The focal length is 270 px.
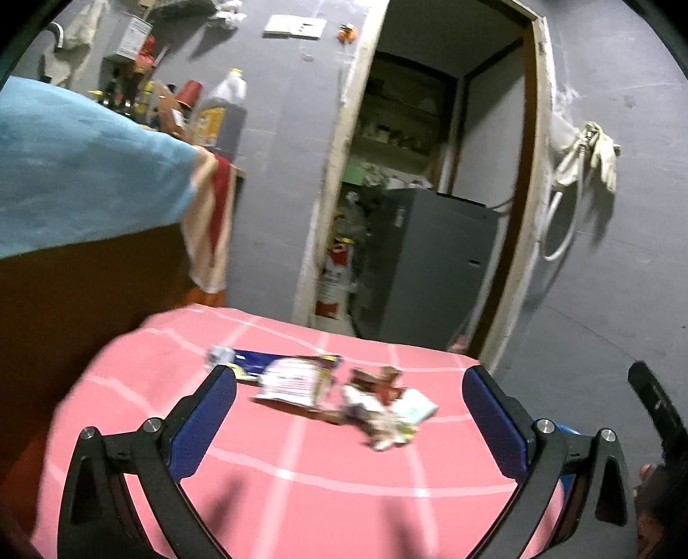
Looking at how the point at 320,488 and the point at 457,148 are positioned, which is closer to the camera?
the point at 320,488

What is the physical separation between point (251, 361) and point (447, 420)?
0.733 ft

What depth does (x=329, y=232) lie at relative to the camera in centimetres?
74.9

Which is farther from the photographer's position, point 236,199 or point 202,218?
point 236,199

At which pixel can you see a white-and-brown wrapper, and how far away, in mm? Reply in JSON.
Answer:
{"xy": [297, 381], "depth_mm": 242}

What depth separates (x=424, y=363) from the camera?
372 millimetres

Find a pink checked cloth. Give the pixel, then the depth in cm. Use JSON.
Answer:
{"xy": [275, 486], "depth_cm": 14.0}

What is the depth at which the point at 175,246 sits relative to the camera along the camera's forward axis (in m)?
0.36

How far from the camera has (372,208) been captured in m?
1.62

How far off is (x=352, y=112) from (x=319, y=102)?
0.10 m

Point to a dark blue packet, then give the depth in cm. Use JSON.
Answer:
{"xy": [253, 362], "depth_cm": 26.3}

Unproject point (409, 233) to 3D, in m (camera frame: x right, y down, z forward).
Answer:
(0.275, -0.195, 1.095)

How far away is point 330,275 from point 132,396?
1.52m

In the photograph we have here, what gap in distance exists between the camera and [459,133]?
168.7cm

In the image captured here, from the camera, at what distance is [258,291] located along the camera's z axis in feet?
2.40

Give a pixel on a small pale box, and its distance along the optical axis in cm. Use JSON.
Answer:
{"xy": [417, 407], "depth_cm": 25.4}

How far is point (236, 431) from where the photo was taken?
0.18 m

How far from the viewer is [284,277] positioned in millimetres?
735

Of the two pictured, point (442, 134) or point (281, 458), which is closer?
point (281, 458)

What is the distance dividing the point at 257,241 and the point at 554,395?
1.06 metres

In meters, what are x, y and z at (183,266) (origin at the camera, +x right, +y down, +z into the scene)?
(-0.275, -0.025, 0.403)
